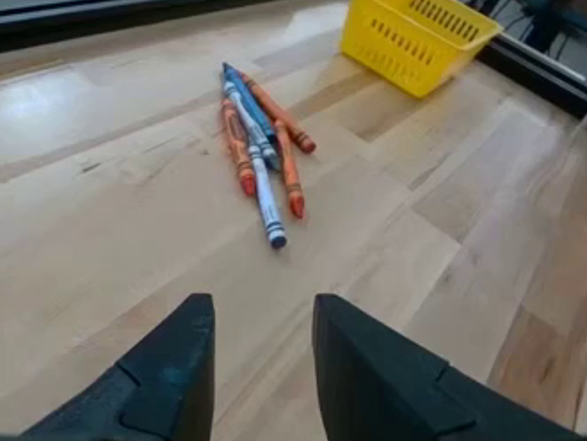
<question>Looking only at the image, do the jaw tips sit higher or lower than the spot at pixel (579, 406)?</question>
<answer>higher</answer>
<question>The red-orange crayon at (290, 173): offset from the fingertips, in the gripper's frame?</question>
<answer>32 mm to the right, 32 mm down, 229 mm forward</answer>
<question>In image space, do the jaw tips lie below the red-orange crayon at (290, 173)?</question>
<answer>yes</answer>
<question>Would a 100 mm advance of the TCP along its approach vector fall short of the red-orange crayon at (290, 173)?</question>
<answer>yes</answer>
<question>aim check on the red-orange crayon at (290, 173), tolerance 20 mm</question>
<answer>no</answer>
